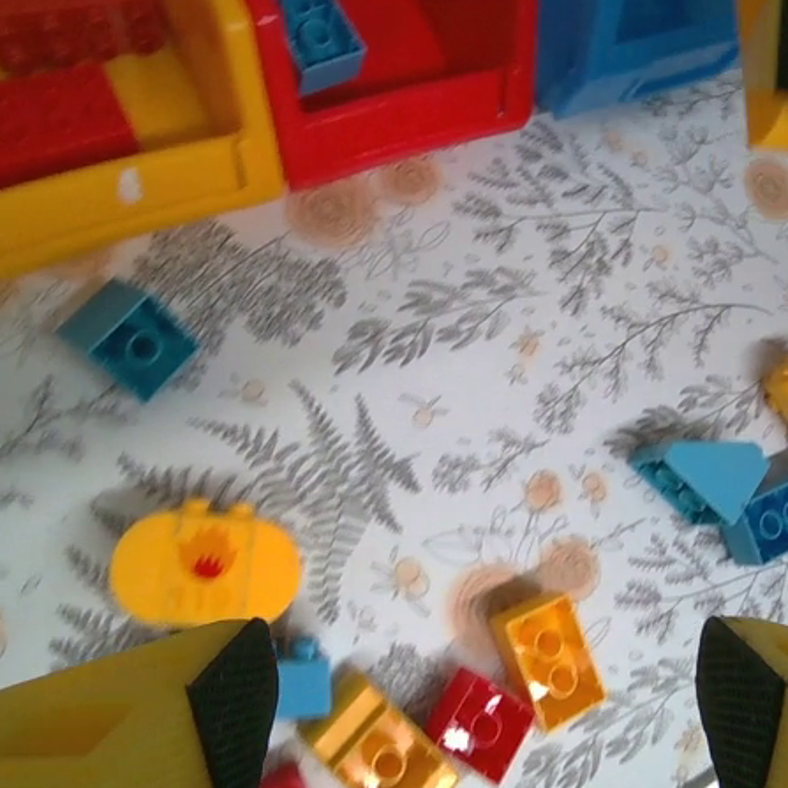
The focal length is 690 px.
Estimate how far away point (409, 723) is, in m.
0.260
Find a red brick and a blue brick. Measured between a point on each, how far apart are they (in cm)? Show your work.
Red brick: pixel (482, 725), depth ≈ 27.0 cm
Blue brick: pixel (127, 337), depth ≈ 25.1 cm
Offset across the image ≈ 20.0 cm
Depth offset = 27.0 - 25.1 = 1.9 cm
Distance = sqrt(offset across the image^2 + depth offset^2) = sqrt(20.0^2 + 1.9^2) = 20.1 cm
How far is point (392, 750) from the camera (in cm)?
25.6
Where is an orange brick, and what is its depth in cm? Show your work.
Pixel: (547, 646)
Edges: (525, 602), (576, 718)
Apparent span = sqrt((576 - 525)^2 + (718 - 602)^2) = 127 px
Actual span ≈ 5.2 cm
Depth = focal length * actual span / apparent span = 690 * 5.2 / 127 = 28.3 cm
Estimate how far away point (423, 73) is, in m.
0.336
